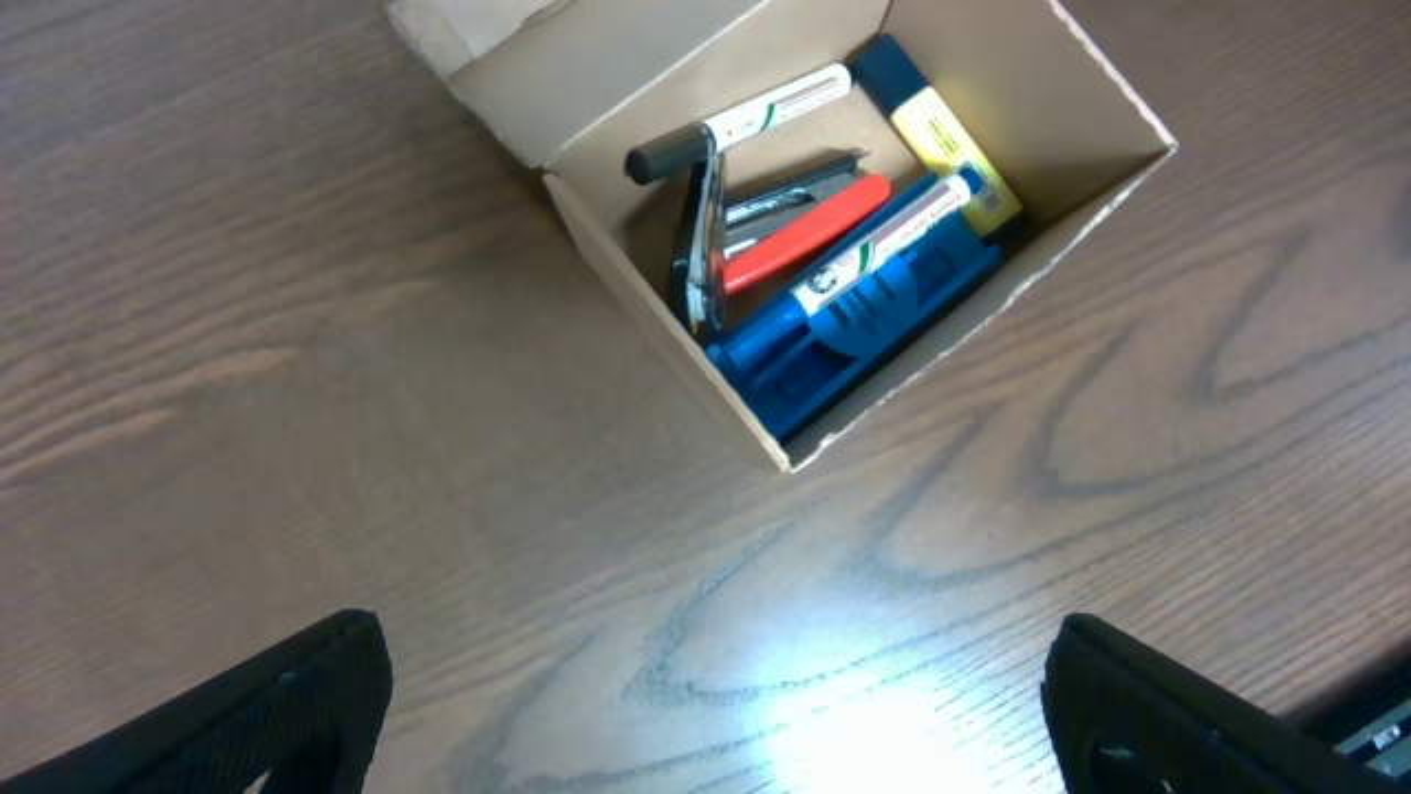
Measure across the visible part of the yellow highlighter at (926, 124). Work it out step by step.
Real size: about 11.2 cm
Edge pixels: (866, 48), (1010, 230)
Apparent size = sqrt((1010 - 866)^2 + (230 - 48)^2) = 232 px
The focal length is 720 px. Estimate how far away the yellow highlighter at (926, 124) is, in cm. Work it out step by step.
Distance = focal length * real size / apparent size = 720 * 11.2 / 232 = 34.8 cm
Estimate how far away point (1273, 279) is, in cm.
36.3
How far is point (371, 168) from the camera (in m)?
0.349
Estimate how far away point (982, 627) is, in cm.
34.0
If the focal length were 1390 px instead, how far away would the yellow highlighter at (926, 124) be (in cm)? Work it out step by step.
Distance = focal length * real size / apparent size = 1390 * 11.2 / 232 = 67.1 cm
